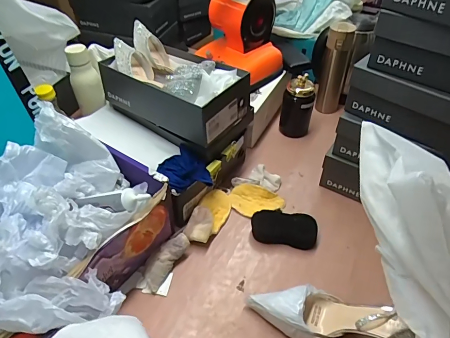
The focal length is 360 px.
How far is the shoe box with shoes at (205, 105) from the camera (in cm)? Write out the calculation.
Opposite edges: (114, 39), (252, 117)
Physical span ≈ 34.4 cm
Apparent span = √((252 - 114)² + (117 - 39)²) = 159 px
Depth = focal length × physical span / apparent span = 360 × 34.4 / 159 = 77.9 cm
